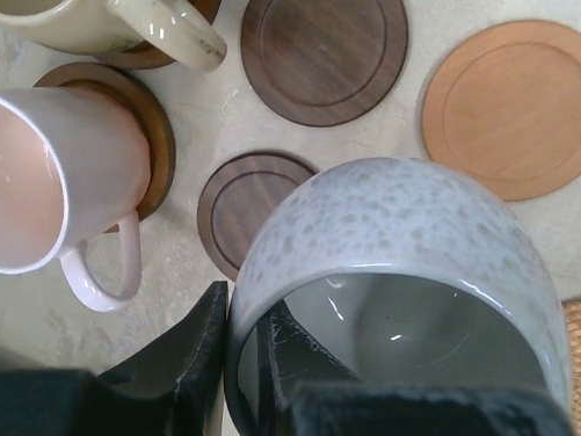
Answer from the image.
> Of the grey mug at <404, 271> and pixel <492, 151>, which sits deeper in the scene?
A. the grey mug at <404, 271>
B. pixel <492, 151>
B.
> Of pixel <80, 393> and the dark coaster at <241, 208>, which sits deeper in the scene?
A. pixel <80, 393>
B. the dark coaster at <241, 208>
B.
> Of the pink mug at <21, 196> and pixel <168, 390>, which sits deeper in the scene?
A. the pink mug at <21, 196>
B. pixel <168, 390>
A.
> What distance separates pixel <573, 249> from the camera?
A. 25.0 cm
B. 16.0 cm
A.
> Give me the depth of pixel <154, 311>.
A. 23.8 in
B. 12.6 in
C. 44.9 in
B.
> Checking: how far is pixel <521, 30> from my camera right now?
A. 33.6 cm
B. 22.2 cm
B.
